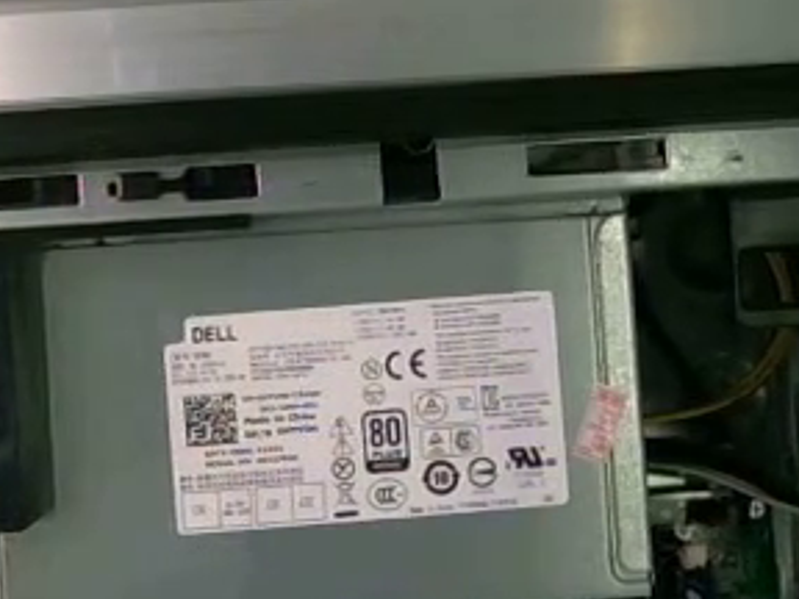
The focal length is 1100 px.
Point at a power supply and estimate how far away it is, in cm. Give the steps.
Location: (331, 433)
Edges: (52, 439), (628, 399)
Apparent span = √((628 − 52)² + (439 − 399)²) = 577 px
Real span ≈ 11.3 cm
Depth = focal length × real span / apparent span = 1100 × 11.3 / 577 = 21.5 cm
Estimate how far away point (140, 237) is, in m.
0.214
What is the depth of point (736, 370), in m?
0.364
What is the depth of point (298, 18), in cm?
37.7
